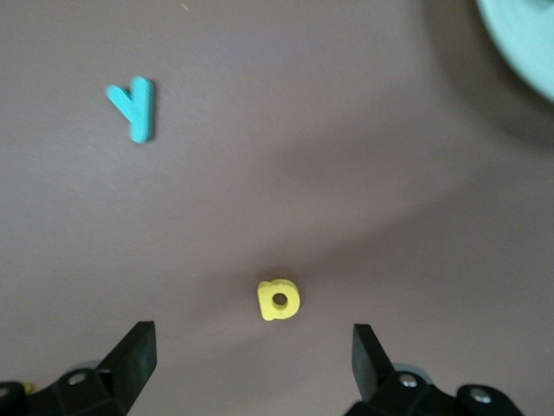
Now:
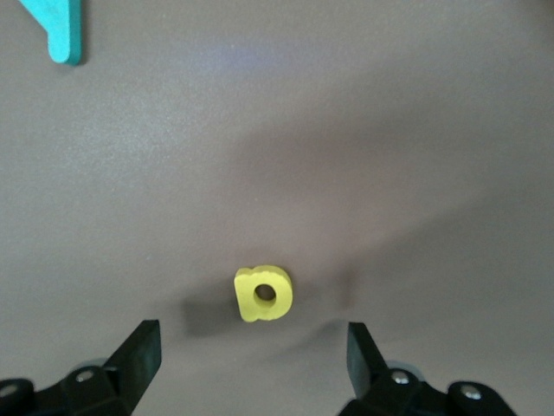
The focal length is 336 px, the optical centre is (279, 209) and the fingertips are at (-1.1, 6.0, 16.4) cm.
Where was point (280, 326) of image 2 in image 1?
[290, 323]
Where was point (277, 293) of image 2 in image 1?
[288, 299]
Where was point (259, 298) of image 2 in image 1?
[276, 303]
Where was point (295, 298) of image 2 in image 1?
[301, 302]
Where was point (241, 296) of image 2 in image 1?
[262, 302]
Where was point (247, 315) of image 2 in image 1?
[266, 315]
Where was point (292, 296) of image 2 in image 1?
[299, 301]
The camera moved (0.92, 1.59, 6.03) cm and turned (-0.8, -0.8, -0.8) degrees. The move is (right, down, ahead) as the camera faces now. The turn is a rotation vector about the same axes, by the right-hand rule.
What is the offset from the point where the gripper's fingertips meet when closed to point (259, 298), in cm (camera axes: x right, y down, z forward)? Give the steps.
Same point in image 1: (276, 303)
Lens distortion: small
Without the rotation = (276, 303) rotated by (0.8, 0.8, 0.8) degrees = (279, 298)
Parallax in x = 279 - 259 = 20 px
Pixels from centre = 279 - 279 = 0 px
Depth = (focal length * move right - pixels from centre * move ahead) / parallax = (336 * 0.92 - 0 * 6.03) / 20 = (309.12 - 0) / 20 = 309.12 / 20 = 15.5 cm
Right of the camera = (x - centre x) * depth / focal length = (259 - 279) * 15.5 / 336 = -0.9 cm
Down from the camera = (y - centre y) * depth / focal length = (298 - 209) * 15.5 / 336 = 4.1 cm
Offset = (right, down, depth) - fingertips = (-0.9, 4.1, 15.5) - (-1.1, 6.0, 16.4) = (0.2, -1.9, -0.9) cm
Between the fingers? no
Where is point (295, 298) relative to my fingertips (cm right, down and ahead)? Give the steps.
Same point in image 1: (301, 302)
Lens distortion: small
Without the rotation = (301, 302) rotated by (0.8, 0.8, 0.8) degrees = (304, 297)
Parallax in x = 304 - 295 = 9 px, too small to triangulate
Depth ≈ 15.7 cm
Right of the camera = (x - centre x) * depth / focal length = (295 - 279) * 15.7 / 336 = 0.7 cm
Down from the camera = (y - centre y) * depth / focal length = (298 - 209) * 15.7 / 336 = 4.2 cm
Offset = (right, down, depth) - fingertips = (0.7, 4.2, 15.7) - (-1.1, 6.0, 16.4) = (1.8, -1.8, -0.7) cm
Between the fingers? no
